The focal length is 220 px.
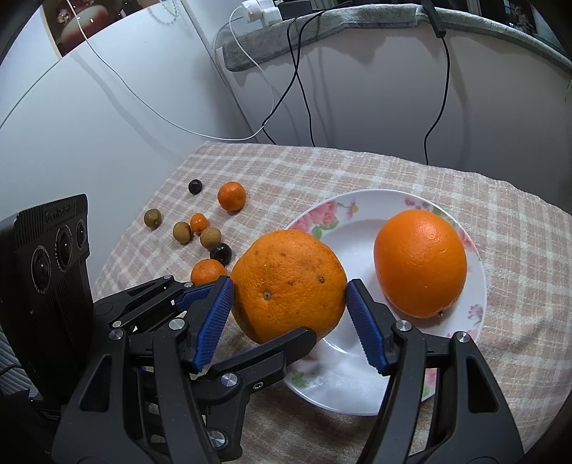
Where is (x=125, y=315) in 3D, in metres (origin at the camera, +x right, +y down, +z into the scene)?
(-0.102, 0.057, 0.102)

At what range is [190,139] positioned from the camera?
453 mm

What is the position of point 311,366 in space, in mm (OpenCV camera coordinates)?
(16, 97, 129)

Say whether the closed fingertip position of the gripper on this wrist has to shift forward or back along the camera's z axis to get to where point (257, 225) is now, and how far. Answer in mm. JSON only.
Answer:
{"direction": "forward", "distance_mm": 125}

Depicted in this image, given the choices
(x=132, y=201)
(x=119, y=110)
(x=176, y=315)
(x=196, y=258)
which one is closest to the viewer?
(x=176, y=315)

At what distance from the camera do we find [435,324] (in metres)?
0.121

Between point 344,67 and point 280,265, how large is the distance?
0.375 metres

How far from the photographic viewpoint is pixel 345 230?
19.1 cm

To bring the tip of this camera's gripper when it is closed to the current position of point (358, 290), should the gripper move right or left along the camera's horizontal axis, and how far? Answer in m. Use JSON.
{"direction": "right", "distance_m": 0.034}

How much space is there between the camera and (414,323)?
13.3 centimetres

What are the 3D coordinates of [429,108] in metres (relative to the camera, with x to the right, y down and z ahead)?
(0.242, -0.201, 0.280)

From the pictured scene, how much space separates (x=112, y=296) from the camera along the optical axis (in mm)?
122

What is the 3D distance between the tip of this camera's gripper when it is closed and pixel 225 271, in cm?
10.3

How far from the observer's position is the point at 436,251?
0.104 m

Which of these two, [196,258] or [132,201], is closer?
[196,258]

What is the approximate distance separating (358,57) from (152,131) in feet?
1.393

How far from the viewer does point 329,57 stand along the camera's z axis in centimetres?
30.5

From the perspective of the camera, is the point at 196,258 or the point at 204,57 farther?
the point at 204,57

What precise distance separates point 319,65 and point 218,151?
26.1 centimetres

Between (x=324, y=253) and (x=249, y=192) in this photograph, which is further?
(x=249, y=192)

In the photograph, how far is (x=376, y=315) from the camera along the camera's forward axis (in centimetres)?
8.1

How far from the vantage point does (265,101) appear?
0.474 meters

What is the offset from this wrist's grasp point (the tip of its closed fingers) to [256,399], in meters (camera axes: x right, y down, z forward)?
(-0.027, 0.106, 0.007)

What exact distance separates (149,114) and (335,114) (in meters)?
0.392

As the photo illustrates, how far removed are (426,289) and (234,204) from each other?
23.0cm

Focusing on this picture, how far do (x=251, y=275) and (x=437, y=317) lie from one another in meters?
0.135

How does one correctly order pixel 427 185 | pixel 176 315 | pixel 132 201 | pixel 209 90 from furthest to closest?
pixel 209 90 > pixel 132 201 > pixel 427 185 > pixel 176 315
